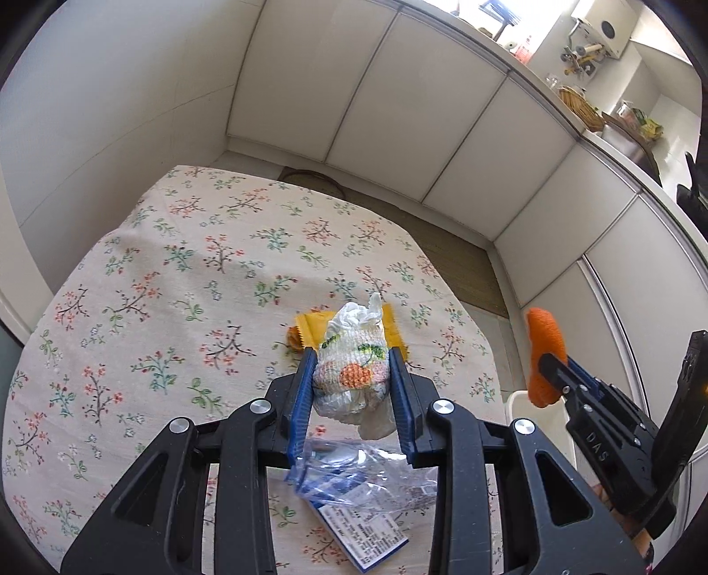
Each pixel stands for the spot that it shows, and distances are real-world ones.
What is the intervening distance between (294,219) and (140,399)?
306 mm

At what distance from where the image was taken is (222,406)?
0.21m

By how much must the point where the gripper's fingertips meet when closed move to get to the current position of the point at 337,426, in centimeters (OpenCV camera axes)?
(-1.6, 9.9, 11.2)

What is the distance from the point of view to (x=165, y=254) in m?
0.25

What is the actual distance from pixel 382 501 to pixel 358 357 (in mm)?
194

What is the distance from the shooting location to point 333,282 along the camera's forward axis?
1.089ft

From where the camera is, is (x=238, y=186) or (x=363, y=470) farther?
(x=238, y=186)

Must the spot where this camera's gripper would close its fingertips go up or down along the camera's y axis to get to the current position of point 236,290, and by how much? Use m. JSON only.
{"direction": "up", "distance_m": 0.033}

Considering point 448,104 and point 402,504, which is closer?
point 402,504

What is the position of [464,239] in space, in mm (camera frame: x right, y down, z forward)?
(499, -226, 1145)

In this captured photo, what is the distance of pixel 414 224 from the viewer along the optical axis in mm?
1046

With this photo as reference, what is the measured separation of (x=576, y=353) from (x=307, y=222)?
0.80 metres

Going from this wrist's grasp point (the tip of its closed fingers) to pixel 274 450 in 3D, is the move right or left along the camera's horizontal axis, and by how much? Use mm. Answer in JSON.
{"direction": "left", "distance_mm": 20}

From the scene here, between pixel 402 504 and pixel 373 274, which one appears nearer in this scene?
pixel 402 504

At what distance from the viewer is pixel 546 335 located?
0.577ft

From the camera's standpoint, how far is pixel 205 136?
66.9cm

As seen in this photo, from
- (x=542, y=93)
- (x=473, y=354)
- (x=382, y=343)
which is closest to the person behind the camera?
(x=382, y=343)

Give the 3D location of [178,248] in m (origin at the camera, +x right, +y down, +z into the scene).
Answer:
(-0.201, -0.047, 0.264)

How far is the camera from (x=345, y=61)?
24.16 inches

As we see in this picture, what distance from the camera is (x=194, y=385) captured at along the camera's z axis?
0.21 metres

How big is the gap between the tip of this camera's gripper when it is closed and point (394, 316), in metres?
0.22

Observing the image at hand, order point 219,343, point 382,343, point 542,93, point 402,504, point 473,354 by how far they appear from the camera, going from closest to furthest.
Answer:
point 382,343 < point 402,504 < point 219,343 < point 473,354 < point 542,93

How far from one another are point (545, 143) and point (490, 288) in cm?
63.5

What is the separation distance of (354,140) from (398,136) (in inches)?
5.84

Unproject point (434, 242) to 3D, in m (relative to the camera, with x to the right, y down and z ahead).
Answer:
(0.318, -0.186, 1.029)

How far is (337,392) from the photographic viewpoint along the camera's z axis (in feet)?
0.31

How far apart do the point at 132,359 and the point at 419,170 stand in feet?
3.21
